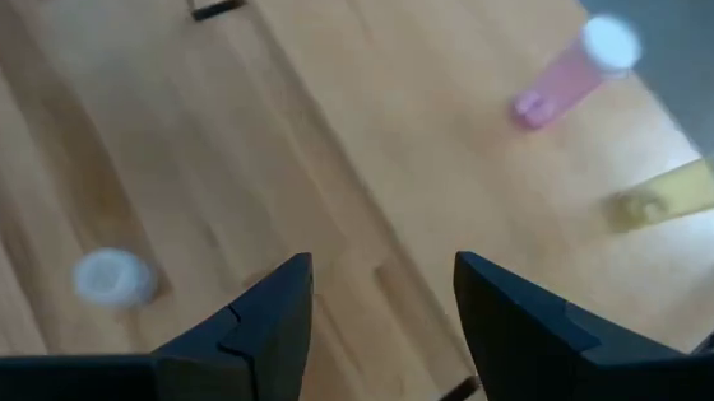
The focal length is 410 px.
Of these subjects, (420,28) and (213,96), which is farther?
(213,96)

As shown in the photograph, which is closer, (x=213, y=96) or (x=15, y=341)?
(x=15, y=341)

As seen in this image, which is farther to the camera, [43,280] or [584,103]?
[43,280]

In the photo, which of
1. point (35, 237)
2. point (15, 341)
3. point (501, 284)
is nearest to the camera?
point (501, 284)

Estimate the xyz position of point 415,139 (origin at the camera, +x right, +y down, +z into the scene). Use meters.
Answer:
(0.030, -0.031, 0.213)

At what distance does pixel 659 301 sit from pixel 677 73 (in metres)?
1.900

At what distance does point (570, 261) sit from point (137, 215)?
0.966 feet

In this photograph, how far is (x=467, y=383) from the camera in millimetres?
330

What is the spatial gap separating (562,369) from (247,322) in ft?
0.162

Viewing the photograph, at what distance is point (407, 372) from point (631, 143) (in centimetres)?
22.2

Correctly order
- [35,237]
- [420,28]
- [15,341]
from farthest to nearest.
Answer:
1. [35,237]
2. [15,341]
3. [420,28]

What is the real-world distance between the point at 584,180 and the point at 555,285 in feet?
0.209

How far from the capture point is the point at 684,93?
5.319 ft

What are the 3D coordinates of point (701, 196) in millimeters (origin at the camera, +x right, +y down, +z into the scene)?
(157, -2, 189)

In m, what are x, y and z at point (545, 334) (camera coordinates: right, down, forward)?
(0.030, 0.021, 0.066)

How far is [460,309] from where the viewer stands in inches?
3.96

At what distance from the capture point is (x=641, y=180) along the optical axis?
0.771 feet

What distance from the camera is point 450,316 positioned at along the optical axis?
190 millimetres

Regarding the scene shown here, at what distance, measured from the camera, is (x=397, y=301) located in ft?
1.102

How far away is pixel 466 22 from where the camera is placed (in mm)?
242

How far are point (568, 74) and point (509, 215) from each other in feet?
0.239

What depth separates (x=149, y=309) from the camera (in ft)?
0.966

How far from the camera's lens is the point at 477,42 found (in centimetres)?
23.9
